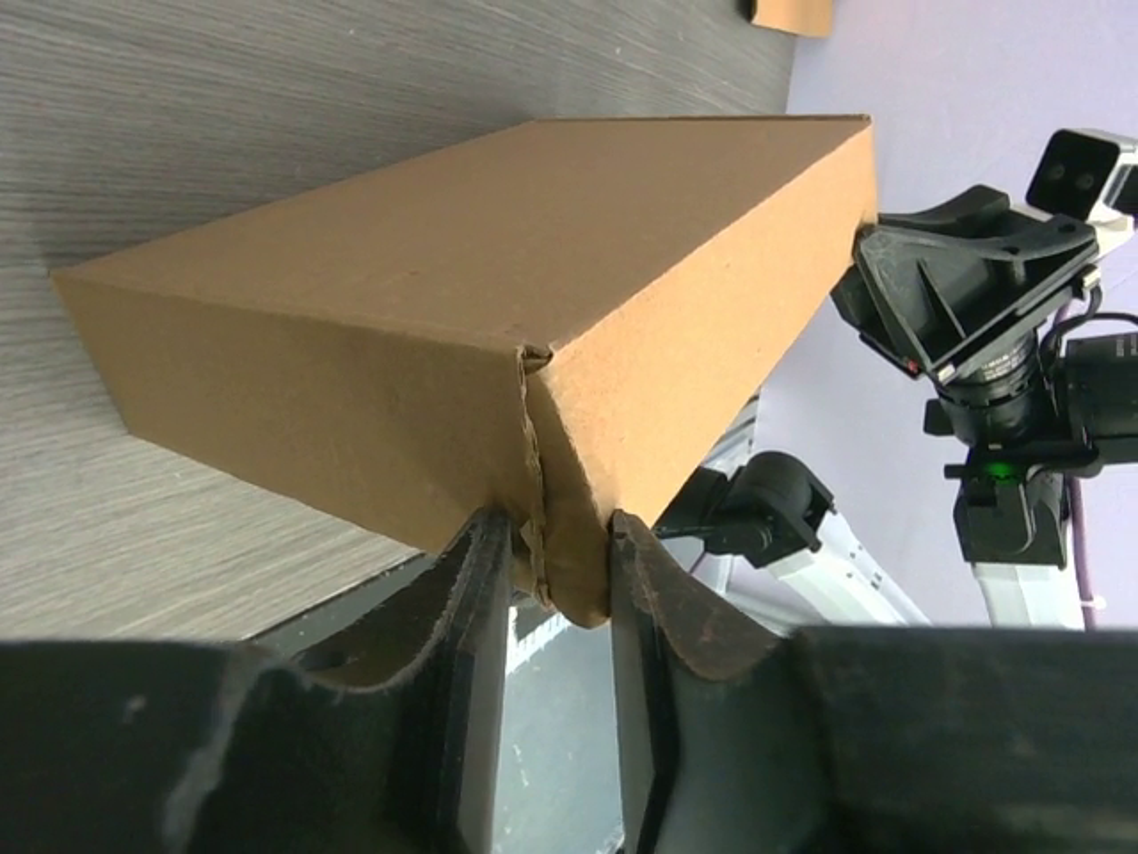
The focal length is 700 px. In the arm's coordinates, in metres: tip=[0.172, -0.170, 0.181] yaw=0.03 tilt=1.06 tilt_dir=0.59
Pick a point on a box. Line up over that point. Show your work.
Box: pixel (523, 319)
Spot straight below the gripper: (128, 376)
Error right in the picture ≈ -0.008 m, after correcting for the viewing angle (in raw pixels, the point is right of the landing spot)
Error up in the picture ≈ 0.043 m
Picture right, in the arm's axes = (cos(yaw), sin(yaw)) = (cos(0.03), sin(0.03)) = (1.000, 0.030)
Picture up, in the arm's axes = (-sin(yaw), cos(yaw)) = (-0.030, 1.000)
Move = error right × picture right + error up × picture up = -0.008 × (1.000, 0.030) + 0.043 × (-0.030, 1.000) = (-0.009, 0.043) m
New position = tip + move = (0.172, -0.170) + (-0.009, 0.043) = (0.163, -0.127) m
Distance to move = √((-0.009)² + 0.043²) = 0.044 m
Lined up before moving (within 0.02 m)? 0.044 ≥ 0.02, so no
